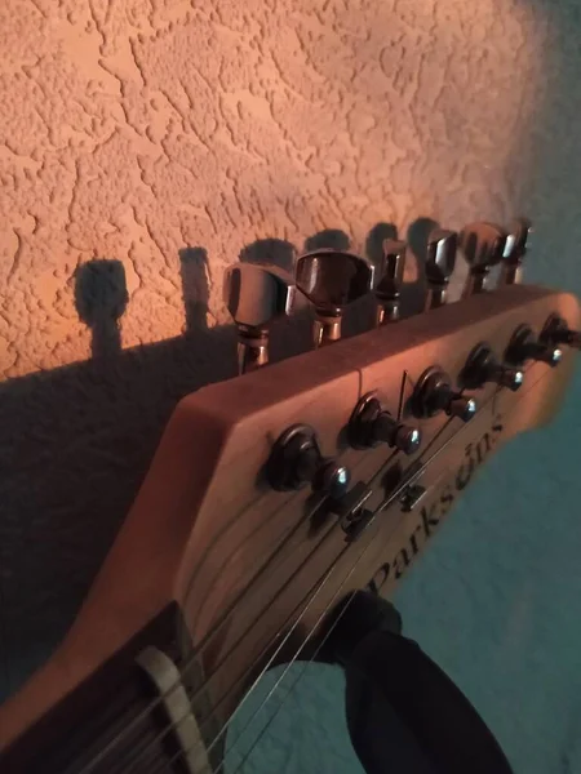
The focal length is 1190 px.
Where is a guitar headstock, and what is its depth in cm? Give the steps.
Pixel: (344, 445)
Edge pixels: (169, 596), (533, 287)
Apparent span = √((533 − 169)² + (596 − 287)²) = 477 px
Physical span ≈ 12.0 cm
Depth = focal length × physical span / apparent span = 1190 × 12.0 / 477 = 29.9 cm
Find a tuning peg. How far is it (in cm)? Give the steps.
Pixel: (256, 307)
Edge pixels: (249, 369), (261, 265)
Apparent span = √((261 − 249)² + (369 − 265)²) = 105 px
Physical span ≈ 2.5 cm
Depth = focal length × physical span / apparent span = 1190 × 2.5 / 105 = 28.3 cm
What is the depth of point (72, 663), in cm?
25.0
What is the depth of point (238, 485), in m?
0.269
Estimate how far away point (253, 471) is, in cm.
27.2
